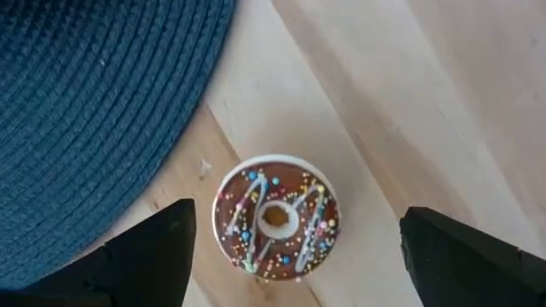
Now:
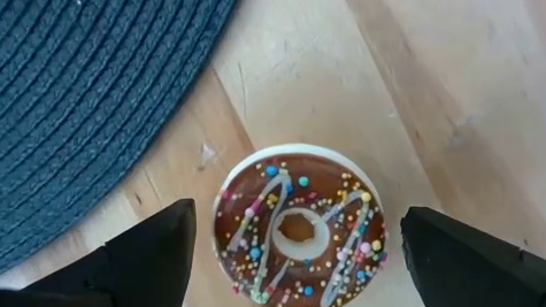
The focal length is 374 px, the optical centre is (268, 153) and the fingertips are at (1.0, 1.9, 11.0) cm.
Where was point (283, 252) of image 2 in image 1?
[266, 234]
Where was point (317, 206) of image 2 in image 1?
[287, 198]
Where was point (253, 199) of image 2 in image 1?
[241, 197]
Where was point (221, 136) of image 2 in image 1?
[215, 153]
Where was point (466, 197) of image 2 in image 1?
[399, 183]
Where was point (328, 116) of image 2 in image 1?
[293, 133]
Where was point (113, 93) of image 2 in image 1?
[132, 128]
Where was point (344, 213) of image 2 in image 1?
[306, 201]
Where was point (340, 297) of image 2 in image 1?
[309, 262]
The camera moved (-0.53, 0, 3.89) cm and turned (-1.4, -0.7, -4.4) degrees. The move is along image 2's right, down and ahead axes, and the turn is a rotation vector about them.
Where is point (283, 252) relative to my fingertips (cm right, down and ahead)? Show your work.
In image 1: (266, 234)
Lens distortion: small
Corrected for the turn = (266, 234) rotated by (1.4, 0.7, 4.4) degrees = (265, 224)
Shift in y = 224 − 252 = -28 px
Pixels from centre = 224 − 153 = 71 px
Depth = (focal length × move down − pixels from centre × move ahead) ÷ shift = (374 × 0 − 71 × 3.89) ÷ (-28) = (0 − 276.19) ÷ (-28) = -276.19 ÷ (-28) = 9.9 cm
Right of the camera = (x − centre x) × depth ÷ focal length = (283 − 268) × 9.9 ÷ 374 = 0.4 cm
Down from the camera = (y − centre y) × depth ÷ focal length = (252 − 153) × 9.9 ÷ 374 = 2.6 cm
Offset = (right, down, depth) − fingertips = (0.4, 2.6, 9.9) − (1.0, 1.9, 11.0) = (-0.6, 0.7, -1.1) cm
Is that point where the fingertips would close? yes
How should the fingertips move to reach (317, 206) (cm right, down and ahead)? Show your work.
In image 1: (287, 198)
Lens distortion: small
Corrected for the turn = (287, 198) rotated by (1.4, 0.7, 4.4) degrees = (288, 190)
Shift in x = 288 − 317 = -29 px
Pixels from centre = 288 − 268 = 20 px
Depth = (focal length × move right − pixels from centre × move ahead) ÷ shift = (374 × (-0.53) − 20 × 3.89) ÷ (-29) = (-198.22 − 77.8) ÷ (-29) = -276.02 ÷ (-29) = 9.5 cm
Right of the camera = (x − centre x) × depth ÷ focal length = (317 − 268) × 9.5 ÷ 374 = 1.2 cm
Down from the camera = (y − centre y) × depth ÷ focal length = (206 − 153) × 9.5 ÷ 374 = 1.3 cm
Offset = (right, down, depth) − fingertips = (1.2, 1.3, 9.5) − (1.0, 1.9, 11.0) = (0.2, -0.6, -1.5) cm
Is that point where the fingertips would close? yes
